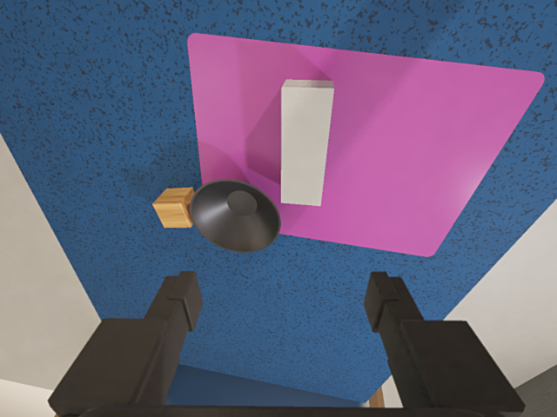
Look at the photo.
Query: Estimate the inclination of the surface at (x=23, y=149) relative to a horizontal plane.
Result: 0°
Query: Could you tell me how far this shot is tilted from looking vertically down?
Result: 37°
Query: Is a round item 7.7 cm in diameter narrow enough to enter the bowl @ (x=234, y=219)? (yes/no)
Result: yes
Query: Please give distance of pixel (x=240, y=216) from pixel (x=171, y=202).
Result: 11.0 cm
